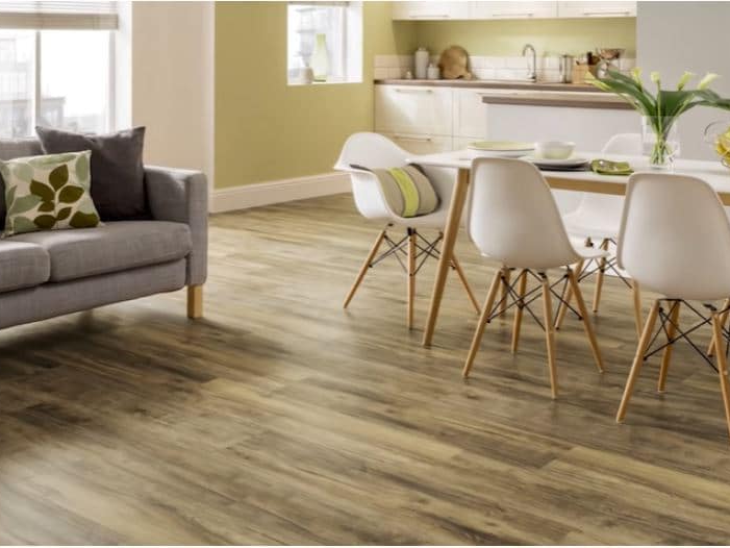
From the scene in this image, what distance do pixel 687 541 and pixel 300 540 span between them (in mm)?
939

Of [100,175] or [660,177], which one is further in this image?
[100,175]

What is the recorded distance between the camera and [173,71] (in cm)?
748

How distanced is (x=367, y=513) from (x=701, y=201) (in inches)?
53.8

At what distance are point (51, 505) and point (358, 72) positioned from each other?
6.49 meters

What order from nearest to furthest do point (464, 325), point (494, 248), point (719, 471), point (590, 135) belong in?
point (719, 471) < point (494, 248) < point (464, 325) < point (590, 135)

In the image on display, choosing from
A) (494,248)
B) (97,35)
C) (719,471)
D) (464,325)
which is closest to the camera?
(719,471)

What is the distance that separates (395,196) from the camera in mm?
4862

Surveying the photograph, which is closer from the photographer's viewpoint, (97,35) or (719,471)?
(719,471)

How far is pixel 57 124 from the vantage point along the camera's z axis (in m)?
7.01

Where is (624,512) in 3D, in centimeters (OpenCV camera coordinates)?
(67, 61, 287)

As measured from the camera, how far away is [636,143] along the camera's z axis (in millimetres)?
4917

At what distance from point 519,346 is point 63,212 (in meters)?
1.94

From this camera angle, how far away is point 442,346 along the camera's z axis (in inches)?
177

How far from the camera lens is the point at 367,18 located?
8924 mm

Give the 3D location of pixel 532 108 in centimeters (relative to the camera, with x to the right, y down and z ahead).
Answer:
(92, -91, 614)

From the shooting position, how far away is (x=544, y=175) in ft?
13.3

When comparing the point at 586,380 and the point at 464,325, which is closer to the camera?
the point at 586,380

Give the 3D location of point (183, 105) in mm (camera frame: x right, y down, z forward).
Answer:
(-1225, -1137, 7610)

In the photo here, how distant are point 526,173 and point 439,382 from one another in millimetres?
815

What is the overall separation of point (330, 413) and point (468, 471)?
0.66 metres

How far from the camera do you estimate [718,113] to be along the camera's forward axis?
5.53 metres

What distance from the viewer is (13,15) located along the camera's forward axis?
21.5ft
